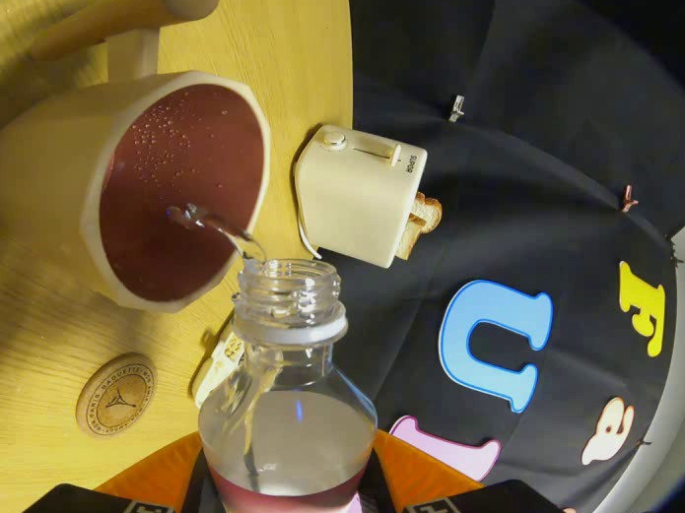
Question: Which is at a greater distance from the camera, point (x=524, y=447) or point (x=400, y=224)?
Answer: Point (x=524, y=447)

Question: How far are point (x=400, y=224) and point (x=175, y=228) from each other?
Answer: ~12.8 in

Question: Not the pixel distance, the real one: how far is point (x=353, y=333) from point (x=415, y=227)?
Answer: ~12.7 in

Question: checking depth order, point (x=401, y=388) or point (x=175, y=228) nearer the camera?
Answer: Point (x=175, y=228)

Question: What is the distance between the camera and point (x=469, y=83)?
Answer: ~32.6 in

